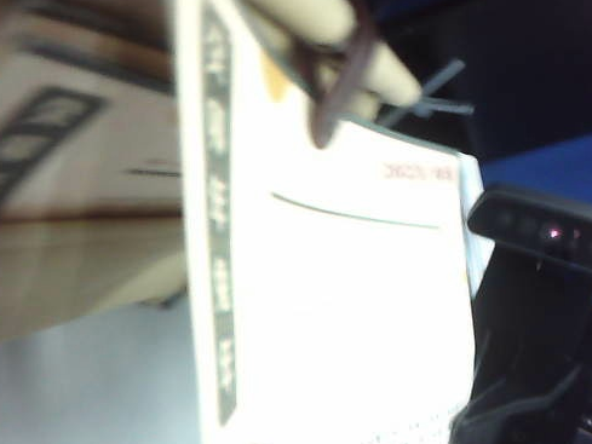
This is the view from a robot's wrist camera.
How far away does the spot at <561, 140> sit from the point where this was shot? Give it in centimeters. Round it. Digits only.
80
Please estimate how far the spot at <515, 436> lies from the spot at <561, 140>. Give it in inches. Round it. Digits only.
27
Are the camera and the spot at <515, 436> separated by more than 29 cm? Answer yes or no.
no
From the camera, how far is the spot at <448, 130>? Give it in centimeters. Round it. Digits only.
74
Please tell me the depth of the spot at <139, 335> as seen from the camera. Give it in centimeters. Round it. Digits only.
26
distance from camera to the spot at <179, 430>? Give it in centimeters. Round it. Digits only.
27
